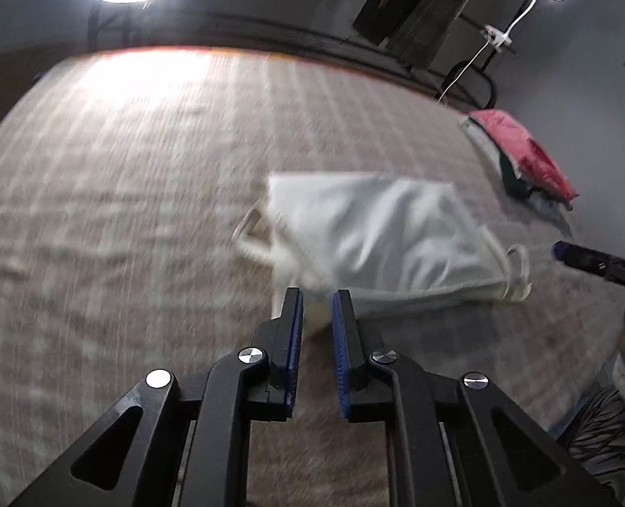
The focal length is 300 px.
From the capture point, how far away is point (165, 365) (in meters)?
0.15

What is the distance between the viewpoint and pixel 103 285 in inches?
6.22

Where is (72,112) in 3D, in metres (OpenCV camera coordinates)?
(-0.271, -0.149, 0.224)

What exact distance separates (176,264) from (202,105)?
206 mm

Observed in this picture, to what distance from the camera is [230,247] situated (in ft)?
0.67

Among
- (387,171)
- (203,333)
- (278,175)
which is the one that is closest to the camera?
(203,333)

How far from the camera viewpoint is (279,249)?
0.675 ft

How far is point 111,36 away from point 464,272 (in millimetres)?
985

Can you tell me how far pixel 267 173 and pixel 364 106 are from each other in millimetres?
238

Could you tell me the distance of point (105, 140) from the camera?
0.722 ft

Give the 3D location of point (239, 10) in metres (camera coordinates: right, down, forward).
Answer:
(-0.331, -1.066, 0.974)

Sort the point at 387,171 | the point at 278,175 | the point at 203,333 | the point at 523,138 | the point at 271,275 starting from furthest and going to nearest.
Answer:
the point at 523,138 → the point at 387,171 → the point at 278,175 → the point at 271,275 → the point at 203,333

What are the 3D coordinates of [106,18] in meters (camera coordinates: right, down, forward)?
(-0.594, -0.641, 0.486)

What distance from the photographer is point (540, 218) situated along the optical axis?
42.2 centimetres

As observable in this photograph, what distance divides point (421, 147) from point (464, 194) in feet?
0.30

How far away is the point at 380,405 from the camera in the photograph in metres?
0.07

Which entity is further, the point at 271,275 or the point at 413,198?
the point at 413,198

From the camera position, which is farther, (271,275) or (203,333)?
(271,275)

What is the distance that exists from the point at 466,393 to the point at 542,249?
436 millimetres

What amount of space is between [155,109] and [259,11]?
3.857ft

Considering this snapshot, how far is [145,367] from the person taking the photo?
0.14 m

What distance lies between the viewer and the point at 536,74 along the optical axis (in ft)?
3.02

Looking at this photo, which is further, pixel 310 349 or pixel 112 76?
pixel 112 76
